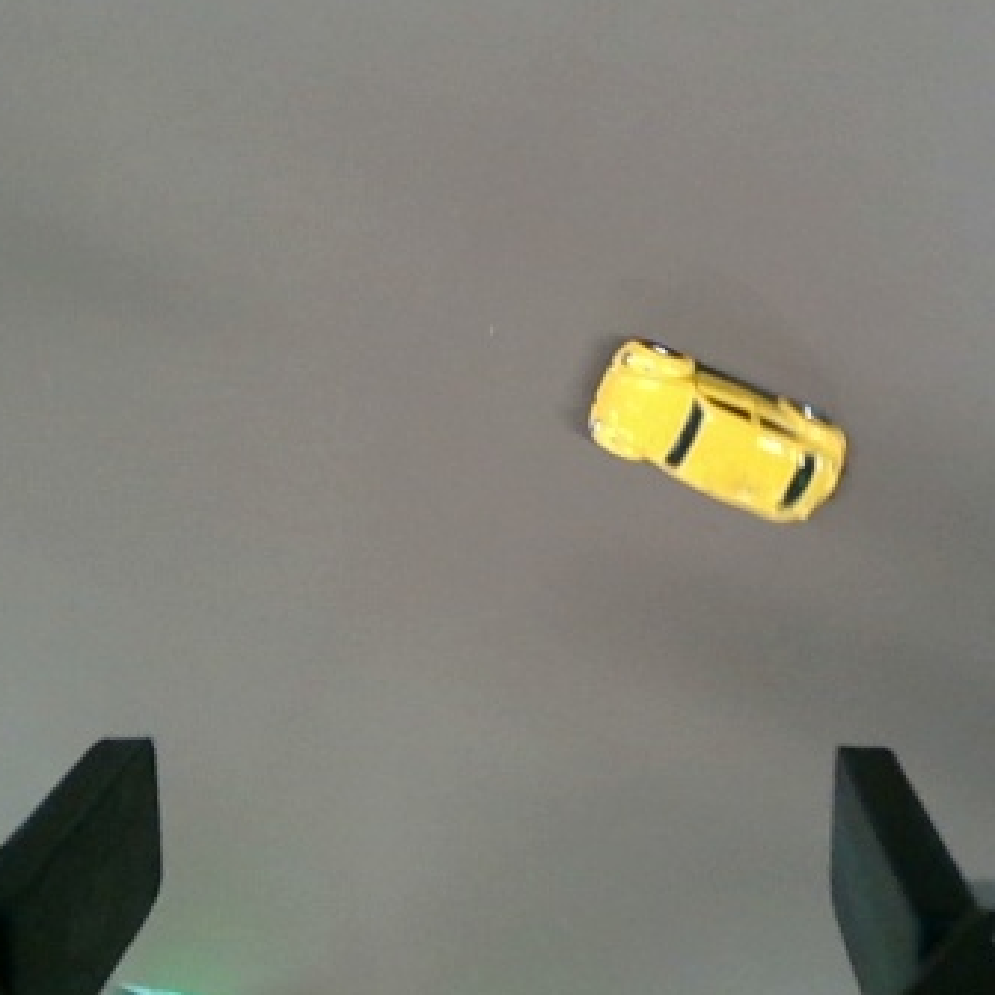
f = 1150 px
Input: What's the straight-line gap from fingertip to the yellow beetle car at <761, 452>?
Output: 29.6 cm
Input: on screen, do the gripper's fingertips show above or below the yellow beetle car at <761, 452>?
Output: below
